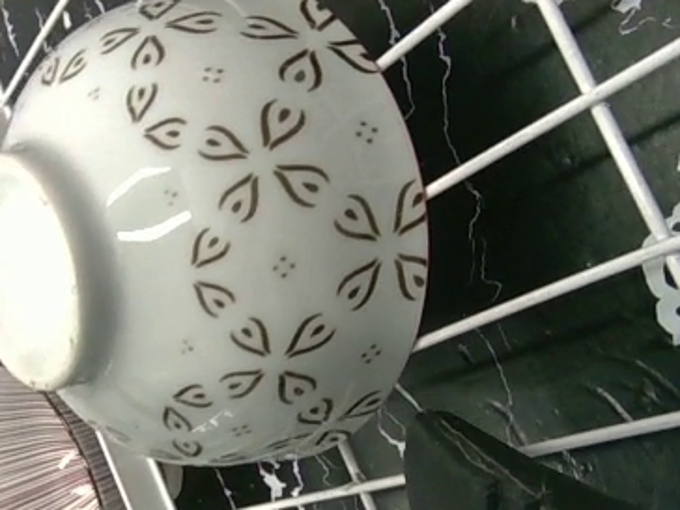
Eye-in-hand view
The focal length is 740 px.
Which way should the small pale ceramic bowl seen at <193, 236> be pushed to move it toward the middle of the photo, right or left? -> Right.
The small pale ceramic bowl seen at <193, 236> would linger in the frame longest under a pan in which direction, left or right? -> Left.
